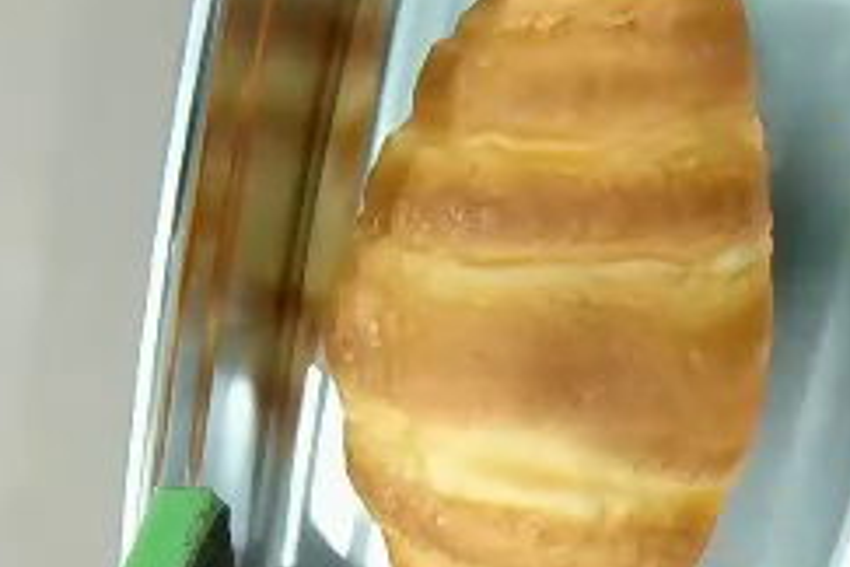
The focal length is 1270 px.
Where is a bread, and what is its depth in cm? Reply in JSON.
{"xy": [547, 341], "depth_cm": 17.2}
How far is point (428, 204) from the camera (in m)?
0.18
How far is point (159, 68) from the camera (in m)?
0.22
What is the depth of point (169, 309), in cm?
16.9
